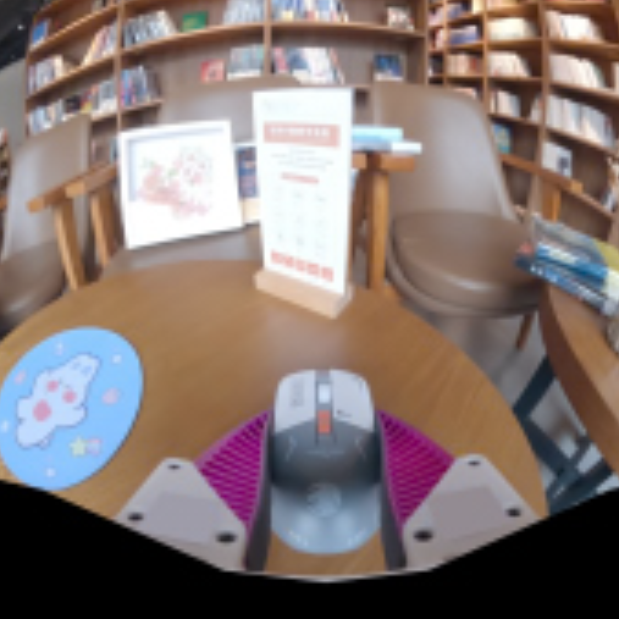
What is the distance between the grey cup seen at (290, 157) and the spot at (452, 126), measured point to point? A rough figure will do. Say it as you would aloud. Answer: Grey cup not visible
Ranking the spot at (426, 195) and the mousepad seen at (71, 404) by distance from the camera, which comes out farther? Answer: The spot at (426, 195)
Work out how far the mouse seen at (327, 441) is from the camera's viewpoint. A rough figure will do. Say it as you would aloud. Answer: Five inches
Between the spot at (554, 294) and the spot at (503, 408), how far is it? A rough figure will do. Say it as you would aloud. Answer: Ten inches
